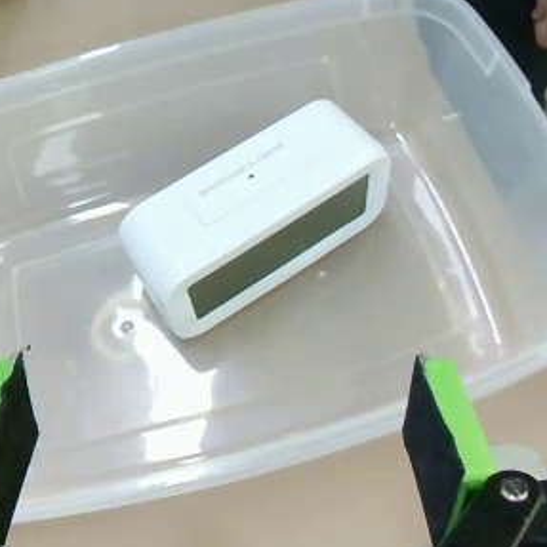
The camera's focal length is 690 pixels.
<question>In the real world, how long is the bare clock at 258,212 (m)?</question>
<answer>0.134 metres or so.</answer>
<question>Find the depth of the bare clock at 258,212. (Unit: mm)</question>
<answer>Somewhere near 320 millimetres.</answer>
